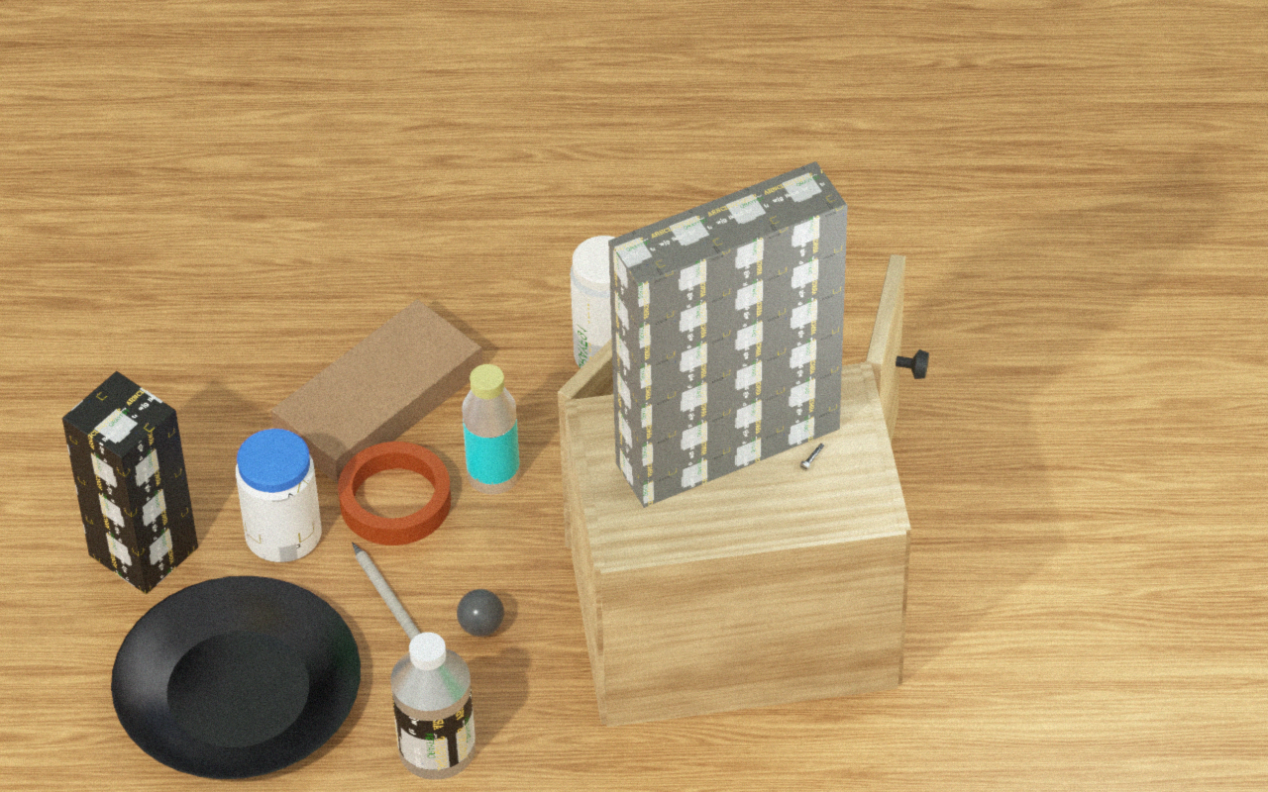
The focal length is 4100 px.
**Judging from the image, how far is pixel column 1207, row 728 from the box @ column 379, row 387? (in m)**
0.82

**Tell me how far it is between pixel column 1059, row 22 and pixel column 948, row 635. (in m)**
0.77

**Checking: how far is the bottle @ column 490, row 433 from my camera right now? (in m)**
3.68

